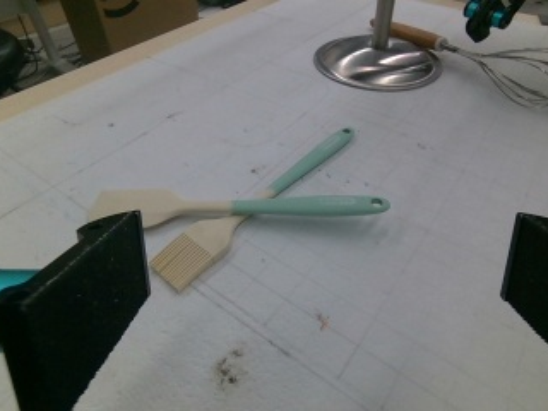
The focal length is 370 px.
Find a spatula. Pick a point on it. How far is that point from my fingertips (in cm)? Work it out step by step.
Where the fingertips would meet: pixel (319, 229), depth ≈ 11.4 cm
Spatula: pixel (160, 204), depth ≈ 27.3 cm
Forward = object depth - fingertip depth = 27.3 - 11.4 = 15.9 cm
Right of the fingertips ≈ -10.3 cm
Down from the fingertips ≈ -0.8 cm
Distance = √(forward² + right² + down²) = √(15.9² + (-10.3)² + (-0.8)²) = 19.0 cm
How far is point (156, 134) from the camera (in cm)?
33.7
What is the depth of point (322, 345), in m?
0.198
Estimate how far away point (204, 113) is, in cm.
36.2
